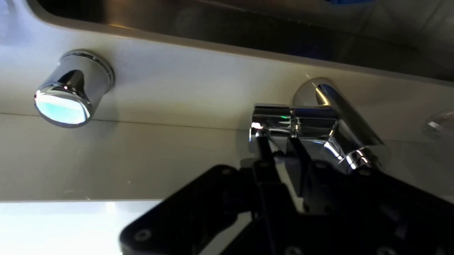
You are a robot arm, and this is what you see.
depth from camera for the separate chrome stub
19.9 cm
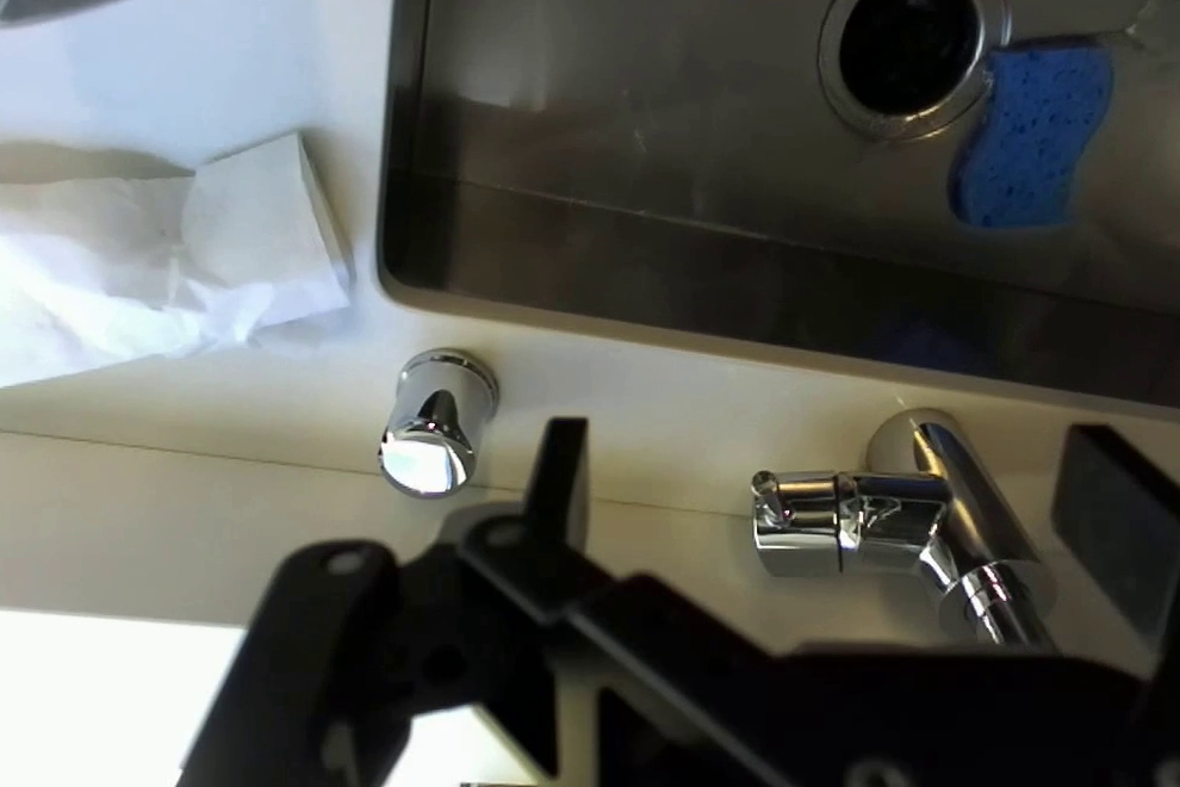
depth from camera for the chrome cap
36.5 cm
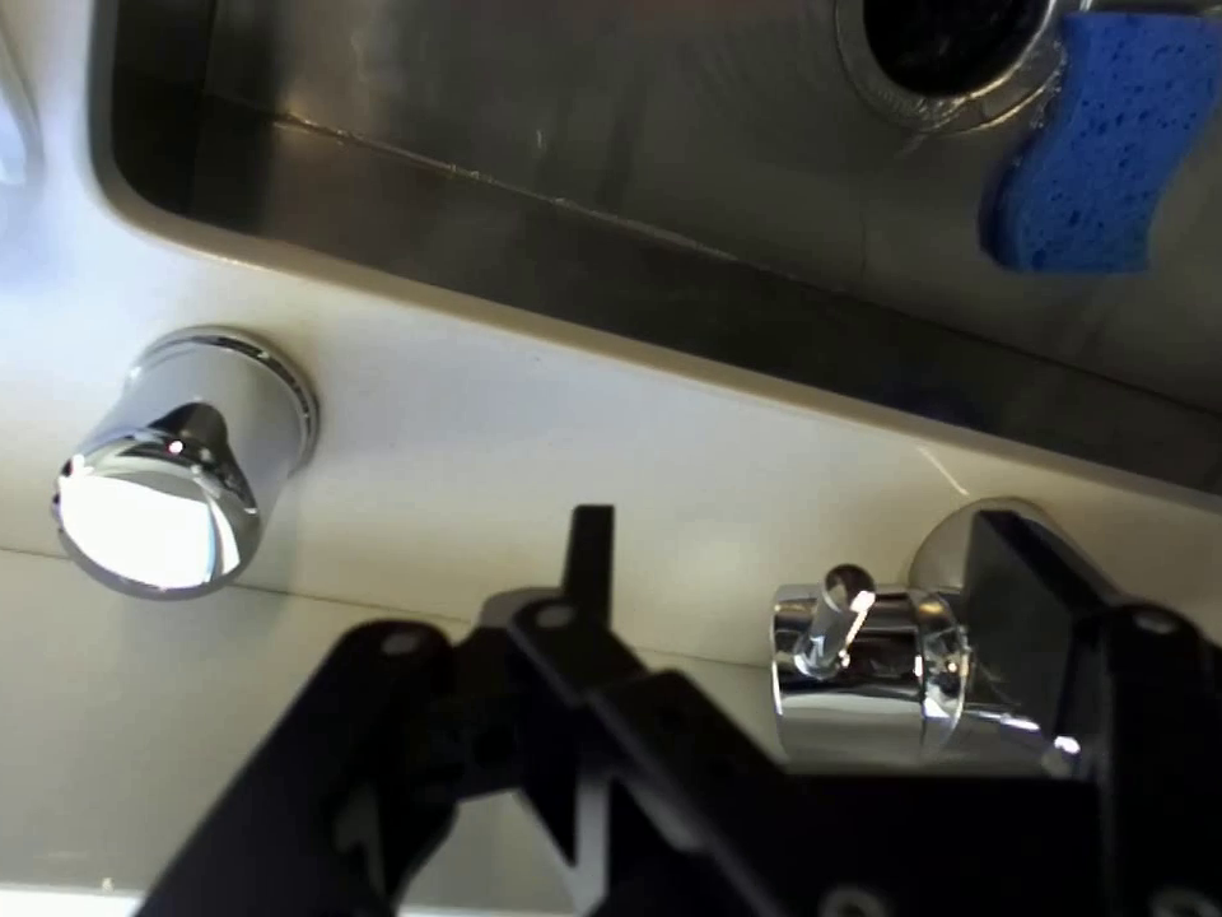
depth from camera for the chrome cap
19.1 cm
